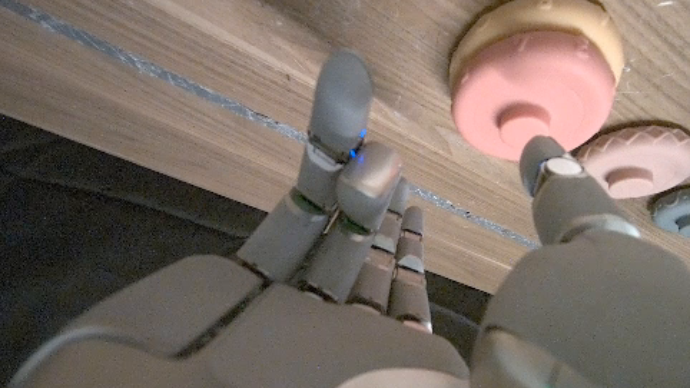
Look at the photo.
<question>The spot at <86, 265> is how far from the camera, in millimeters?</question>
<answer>Seen from the camera, the spot at <86, 265> lies at a depth of 464 mm.</answer>
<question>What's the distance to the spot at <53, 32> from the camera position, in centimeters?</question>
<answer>The spot at <53, 32> lies at roughly 30.3 cm from the camera.</answer>
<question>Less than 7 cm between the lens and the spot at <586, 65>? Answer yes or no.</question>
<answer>no</answer>
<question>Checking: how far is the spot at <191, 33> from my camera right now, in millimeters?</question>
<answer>Along the camera's viewing axis, the spot at <191, 33> is 254 mm out.</answer>
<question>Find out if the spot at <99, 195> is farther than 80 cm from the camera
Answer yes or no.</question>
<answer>no</answer>
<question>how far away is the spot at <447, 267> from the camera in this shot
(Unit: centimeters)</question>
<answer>The camera is separated from the spot at <447, 267> by 55.7 cm.</answer>
